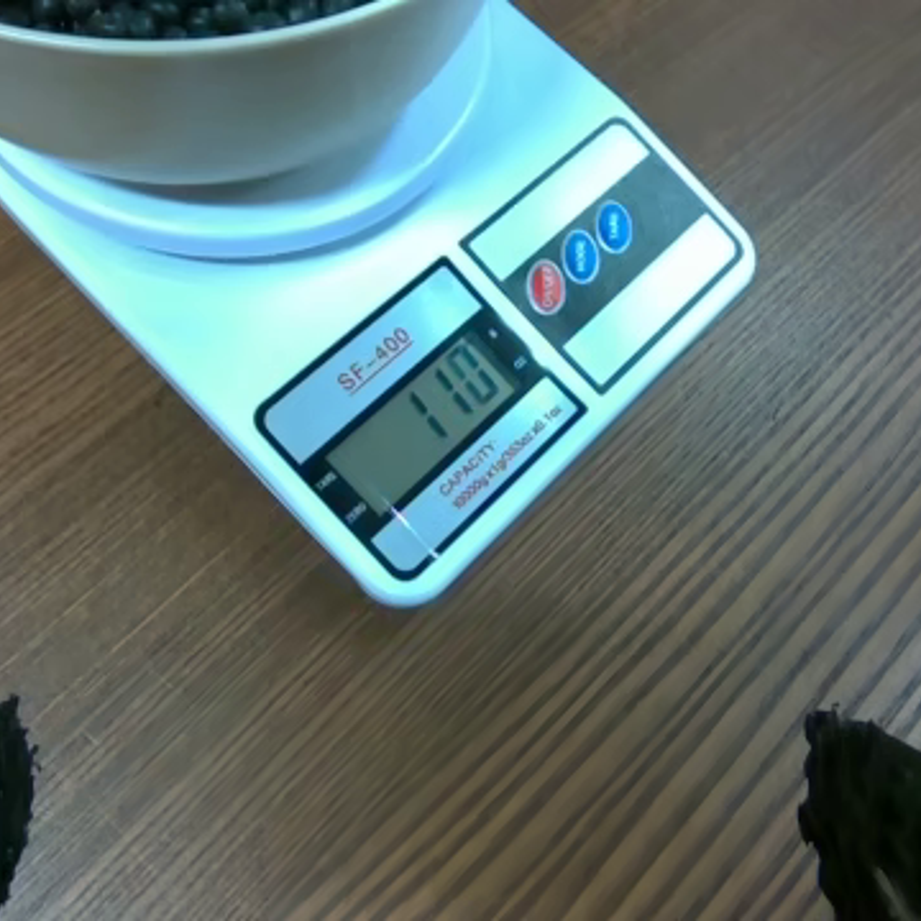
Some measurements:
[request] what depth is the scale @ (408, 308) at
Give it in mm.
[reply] Somewhere near 214 millimeters.
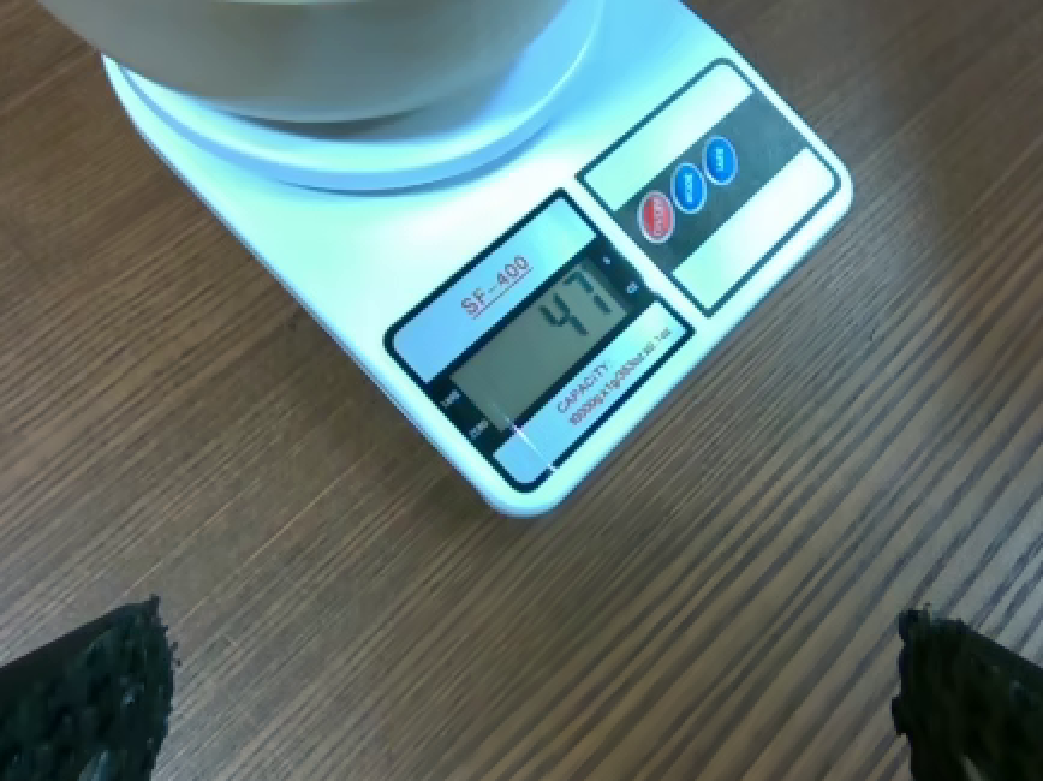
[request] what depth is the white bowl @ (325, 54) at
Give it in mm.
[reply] Somewhere near 148 millimeters.
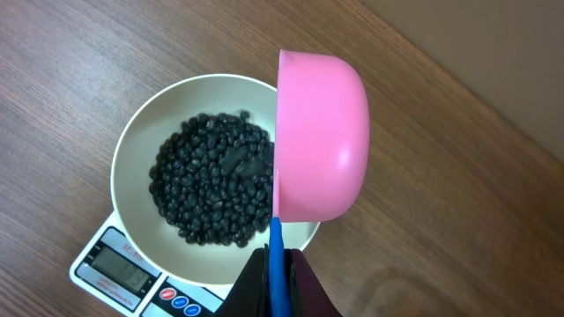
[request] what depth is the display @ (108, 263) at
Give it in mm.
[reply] Somewhere near 271 millimeters.
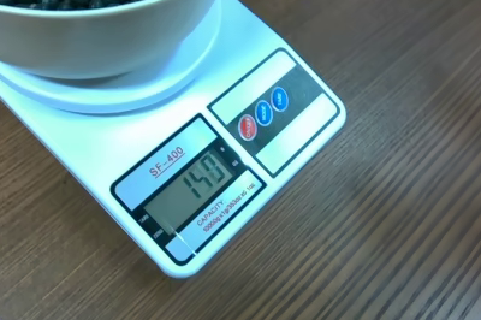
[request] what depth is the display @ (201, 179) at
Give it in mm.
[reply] Somewhere near 211 millimeters.
